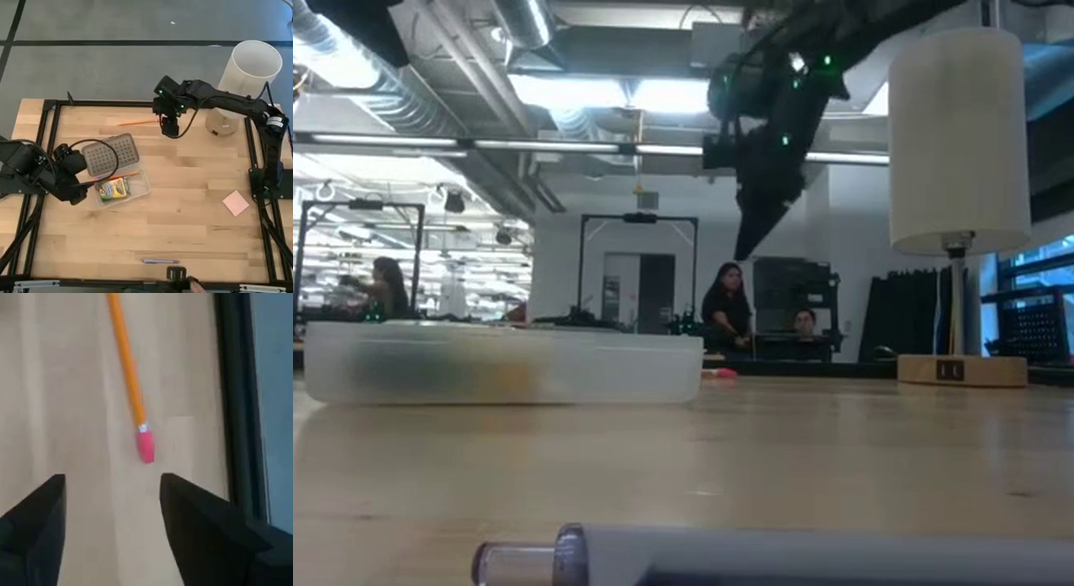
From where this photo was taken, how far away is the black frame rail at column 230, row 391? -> 27.4 centimetres
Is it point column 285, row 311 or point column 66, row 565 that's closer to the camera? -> Point column 66, row 565
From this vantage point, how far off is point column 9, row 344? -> 21.9 centimetres
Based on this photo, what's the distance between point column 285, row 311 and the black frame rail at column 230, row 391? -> 8.7 centimetres
